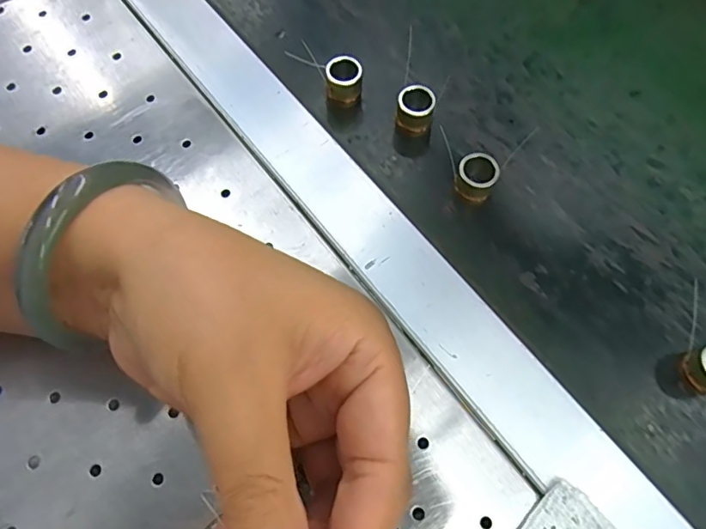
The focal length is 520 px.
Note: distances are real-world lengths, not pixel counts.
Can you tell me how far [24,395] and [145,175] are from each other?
12.8cm

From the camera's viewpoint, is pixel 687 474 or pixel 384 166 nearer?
pixel 687 474

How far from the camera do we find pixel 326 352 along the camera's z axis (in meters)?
0.152

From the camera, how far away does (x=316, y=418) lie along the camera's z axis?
176mm

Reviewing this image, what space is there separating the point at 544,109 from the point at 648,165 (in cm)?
6.3

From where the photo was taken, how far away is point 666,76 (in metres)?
0.303

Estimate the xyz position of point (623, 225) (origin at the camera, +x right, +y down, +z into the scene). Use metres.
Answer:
(0.140, -0.020, 0.270)

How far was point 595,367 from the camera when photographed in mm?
242

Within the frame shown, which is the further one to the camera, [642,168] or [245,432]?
[642,168]

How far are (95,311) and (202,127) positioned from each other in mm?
139

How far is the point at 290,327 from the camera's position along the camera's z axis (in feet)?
0.491

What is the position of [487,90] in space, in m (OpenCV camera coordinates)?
(0.078, -0.101, 0.302)

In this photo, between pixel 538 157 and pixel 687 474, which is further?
pixel 538 157

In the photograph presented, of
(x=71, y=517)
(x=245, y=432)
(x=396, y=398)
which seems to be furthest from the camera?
(x=71, y=517)

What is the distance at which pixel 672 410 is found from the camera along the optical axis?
0.769 feet

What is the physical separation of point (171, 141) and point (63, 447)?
0.159 metres

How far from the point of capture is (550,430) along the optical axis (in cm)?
22.5

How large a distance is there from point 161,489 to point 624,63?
0.333 metres

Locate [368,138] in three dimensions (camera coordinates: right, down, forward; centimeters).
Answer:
(0.8, -7.0, 28.9)

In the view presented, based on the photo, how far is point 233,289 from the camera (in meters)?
0.149

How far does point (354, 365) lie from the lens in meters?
0.154

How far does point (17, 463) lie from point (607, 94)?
1.158ft

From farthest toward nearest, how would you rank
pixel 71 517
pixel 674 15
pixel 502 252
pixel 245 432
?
pixel 674 15 → pixel 502 252 → pixel 71 517 → pixel 245 432
